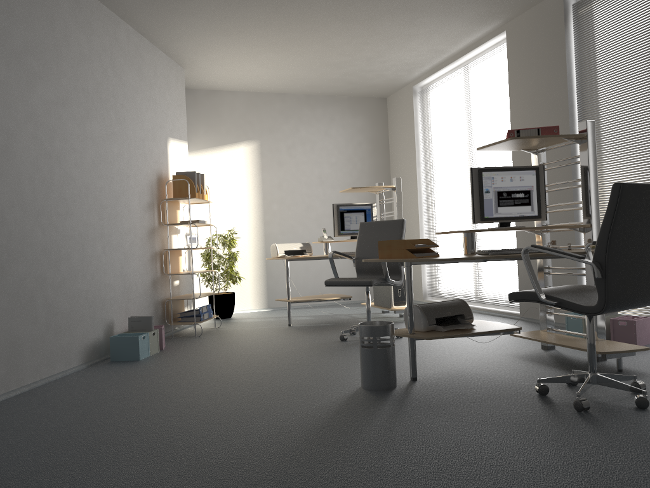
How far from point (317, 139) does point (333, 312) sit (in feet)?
8.24

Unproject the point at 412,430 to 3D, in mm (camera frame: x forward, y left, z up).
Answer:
(2479, -384, -820)

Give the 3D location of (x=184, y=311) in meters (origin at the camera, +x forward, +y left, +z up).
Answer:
(5.92, 1.48, -0.71)

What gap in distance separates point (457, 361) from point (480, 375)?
1.42ft

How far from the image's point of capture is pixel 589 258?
3114 mm

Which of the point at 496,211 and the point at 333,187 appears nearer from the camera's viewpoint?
the point at 496,211

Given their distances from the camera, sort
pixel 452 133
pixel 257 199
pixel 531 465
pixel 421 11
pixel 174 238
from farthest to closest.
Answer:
pixel 257 199 > pixel 452 133 > pixel 174 238 > pixel 421 11 > pixel 531 465

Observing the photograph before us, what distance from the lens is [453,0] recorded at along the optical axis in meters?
5.07

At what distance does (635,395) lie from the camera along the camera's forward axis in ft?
9.34

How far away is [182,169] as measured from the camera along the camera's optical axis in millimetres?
6415

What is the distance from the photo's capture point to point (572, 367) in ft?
11.5

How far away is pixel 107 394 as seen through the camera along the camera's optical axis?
3400mm

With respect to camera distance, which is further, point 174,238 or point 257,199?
point 257,199

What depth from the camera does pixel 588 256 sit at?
10.2 ft

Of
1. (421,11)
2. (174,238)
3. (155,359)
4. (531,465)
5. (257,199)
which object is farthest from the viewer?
(257,199)

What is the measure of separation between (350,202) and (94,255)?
4.30m

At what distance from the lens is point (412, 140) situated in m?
7.65

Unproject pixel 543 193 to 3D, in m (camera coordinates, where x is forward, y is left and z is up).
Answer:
(3.81, -1.48, 0.34)

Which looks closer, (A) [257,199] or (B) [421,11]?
(B) [421,11]

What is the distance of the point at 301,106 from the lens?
792 cm

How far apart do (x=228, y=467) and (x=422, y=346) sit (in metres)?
2.58

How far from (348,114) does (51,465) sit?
6.65 m

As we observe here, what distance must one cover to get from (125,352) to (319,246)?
3893mm
